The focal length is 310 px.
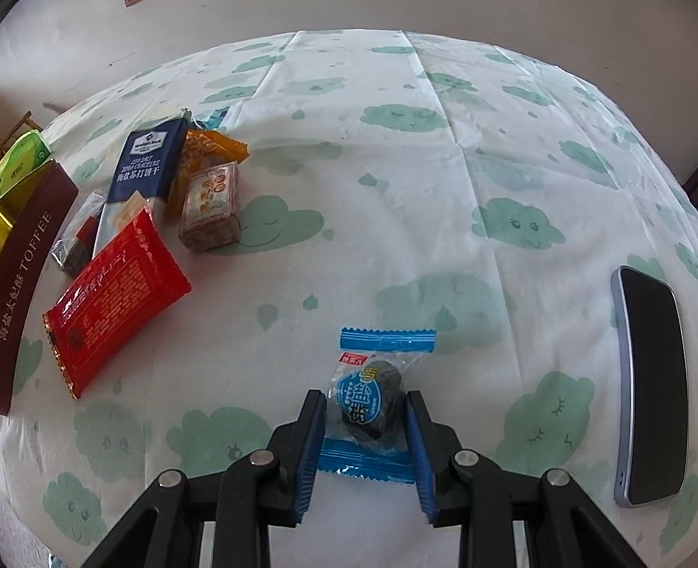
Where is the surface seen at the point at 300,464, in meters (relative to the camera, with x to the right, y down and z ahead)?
(-0.014, 0.048, 0.073)

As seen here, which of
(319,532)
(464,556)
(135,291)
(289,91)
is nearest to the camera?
(464,556)

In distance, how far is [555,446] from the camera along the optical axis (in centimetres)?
10.6

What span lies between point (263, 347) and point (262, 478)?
74 millimetres

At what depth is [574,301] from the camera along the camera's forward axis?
14.3 centimetres

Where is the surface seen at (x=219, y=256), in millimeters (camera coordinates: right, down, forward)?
(-72, -17, 163)

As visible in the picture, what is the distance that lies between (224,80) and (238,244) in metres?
0.282

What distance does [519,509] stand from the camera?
0.182 ft

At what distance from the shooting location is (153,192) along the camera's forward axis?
15.2 centimetres

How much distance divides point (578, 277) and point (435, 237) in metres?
0.095

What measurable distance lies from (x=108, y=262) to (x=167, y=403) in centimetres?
8.1

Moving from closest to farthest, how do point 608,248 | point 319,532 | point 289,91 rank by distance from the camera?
1. point 319,532
2. point 608,248
3. point 289,91

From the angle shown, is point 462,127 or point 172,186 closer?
point 172,186

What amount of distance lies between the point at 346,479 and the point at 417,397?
0.046m

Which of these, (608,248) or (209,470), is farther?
(608,248)

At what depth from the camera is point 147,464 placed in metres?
0.107

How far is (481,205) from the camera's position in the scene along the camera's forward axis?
177 millimetres

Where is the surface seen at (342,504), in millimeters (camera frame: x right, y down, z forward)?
(-3, 88, 101)

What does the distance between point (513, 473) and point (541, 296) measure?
11.0 centimetres

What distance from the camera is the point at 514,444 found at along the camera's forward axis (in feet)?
0.359

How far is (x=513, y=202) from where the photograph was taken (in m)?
0.180

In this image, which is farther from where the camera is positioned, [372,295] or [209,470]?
[372,295]

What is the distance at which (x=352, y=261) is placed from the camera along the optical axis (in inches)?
6.21
